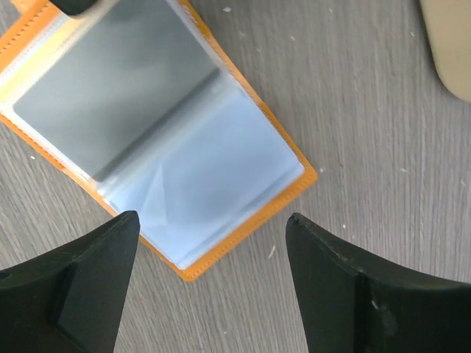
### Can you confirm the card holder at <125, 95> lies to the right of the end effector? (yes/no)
no

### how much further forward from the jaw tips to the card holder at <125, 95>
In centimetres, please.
4.6 cm

